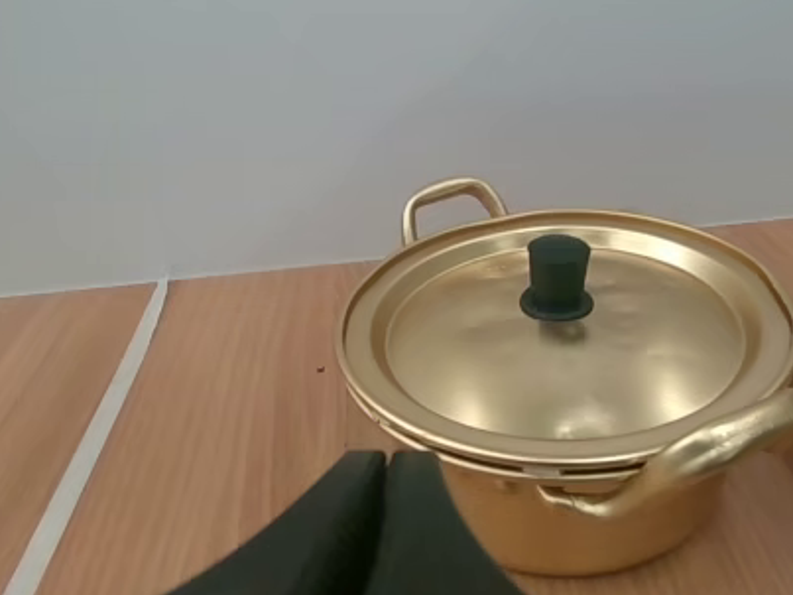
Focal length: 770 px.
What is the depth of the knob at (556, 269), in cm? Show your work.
Actual span ~ 3.2 cm
Opposite edges: (556, 235), (556, 322)
Span in pixels = 322 - 235 = 87 px
Distance from the camera = focal length * actual span / span in pixels = 770 * 3.2 / 87 = 28.3 cm
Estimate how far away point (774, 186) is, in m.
0.496
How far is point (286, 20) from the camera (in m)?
0.415
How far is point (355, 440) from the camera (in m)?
0.345
